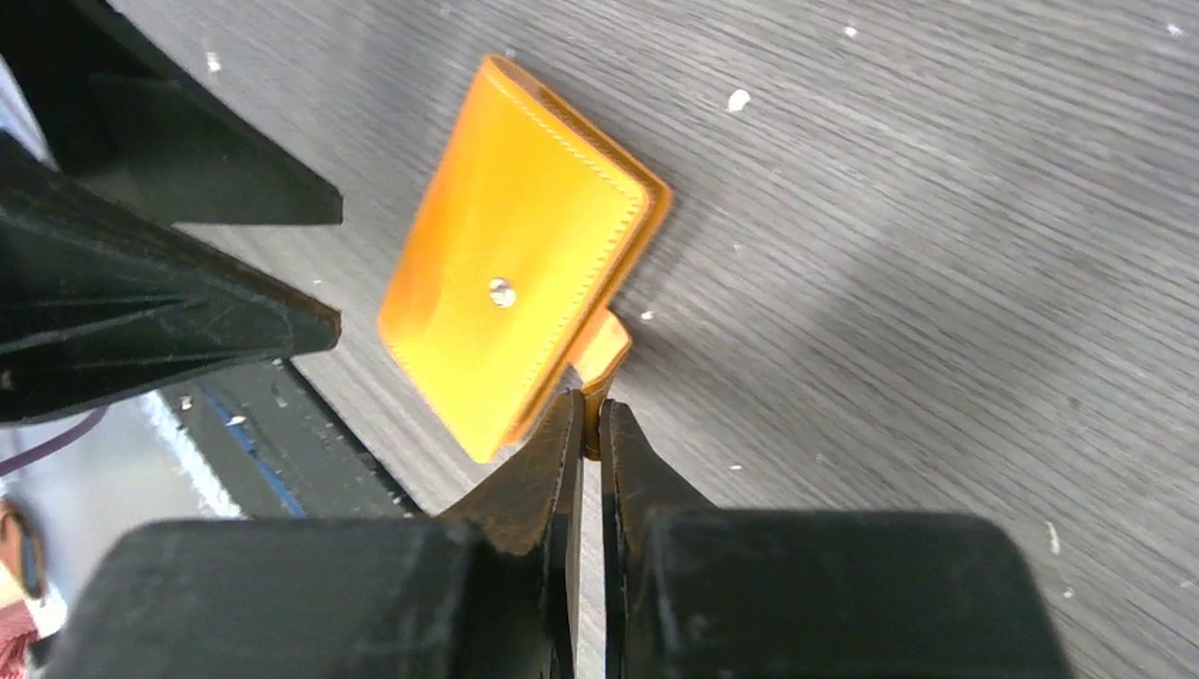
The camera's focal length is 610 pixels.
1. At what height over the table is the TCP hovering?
3.5 centimetres.
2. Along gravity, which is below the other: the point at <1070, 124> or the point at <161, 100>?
The point at <1070, 124>.
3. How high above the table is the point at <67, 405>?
10.7 centimetres.
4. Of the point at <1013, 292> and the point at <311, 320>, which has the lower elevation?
The point at <1013, 292>.
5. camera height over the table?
15.4 centimetres.
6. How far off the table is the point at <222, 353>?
7.7 centimetres.
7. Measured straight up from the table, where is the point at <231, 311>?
7.8 centimetres.
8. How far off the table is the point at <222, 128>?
6.2 centimetres.
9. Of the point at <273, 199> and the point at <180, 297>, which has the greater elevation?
The point at <180, 297>.
